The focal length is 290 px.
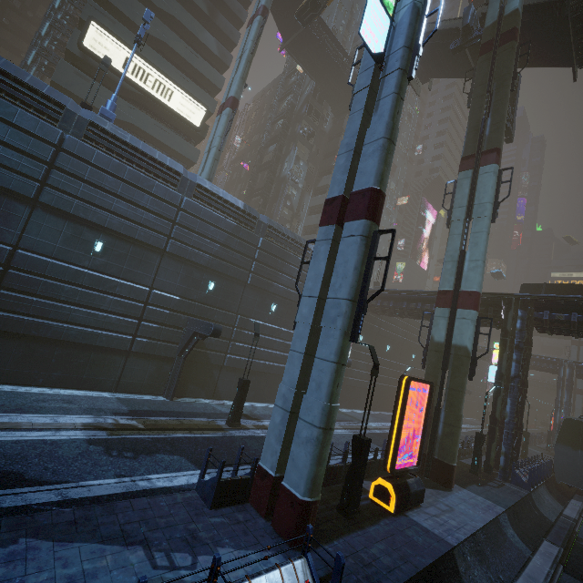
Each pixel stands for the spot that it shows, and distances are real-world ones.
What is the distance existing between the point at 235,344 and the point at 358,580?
15031 millimetres

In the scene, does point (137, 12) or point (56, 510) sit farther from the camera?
point (137, 12)

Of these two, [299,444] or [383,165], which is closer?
[299,444]

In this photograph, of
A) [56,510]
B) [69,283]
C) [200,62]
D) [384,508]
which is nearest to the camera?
[56,510]

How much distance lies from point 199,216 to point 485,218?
17.1m

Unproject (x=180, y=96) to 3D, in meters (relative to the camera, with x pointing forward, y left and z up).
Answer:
(28.05, 10.65, 18.80)

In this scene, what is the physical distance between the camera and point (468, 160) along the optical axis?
18469 mm

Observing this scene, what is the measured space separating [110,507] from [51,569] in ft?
6.41

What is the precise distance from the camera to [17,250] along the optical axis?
13086mm

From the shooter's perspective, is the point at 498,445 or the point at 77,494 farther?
the point at 498,445

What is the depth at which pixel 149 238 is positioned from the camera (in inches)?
655

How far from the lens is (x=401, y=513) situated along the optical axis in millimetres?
10766

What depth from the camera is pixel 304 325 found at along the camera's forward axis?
30.8ft

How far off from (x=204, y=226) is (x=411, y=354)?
31301mm

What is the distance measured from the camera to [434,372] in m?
16.3

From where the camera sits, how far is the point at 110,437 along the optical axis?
10.8 meters

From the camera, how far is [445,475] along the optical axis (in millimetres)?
14391

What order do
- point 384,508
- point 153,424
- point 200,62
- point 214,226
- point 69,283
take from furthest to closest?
point 200,62 > point 214,226 > point 69,283 > point 153,424 > point 384,508

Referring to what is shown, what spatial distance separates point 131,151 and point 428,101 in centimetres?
7413

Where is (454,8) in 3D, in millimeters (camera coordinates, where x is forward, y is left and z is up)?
(70000, -39047, 67922)

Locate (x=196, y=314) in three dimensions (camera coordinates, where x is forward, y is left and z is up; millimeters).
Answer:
(18594, 6072, -1482)

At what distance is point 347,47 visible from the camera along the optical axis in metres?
46.3

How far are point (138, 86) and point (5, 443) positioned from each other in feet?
94.7
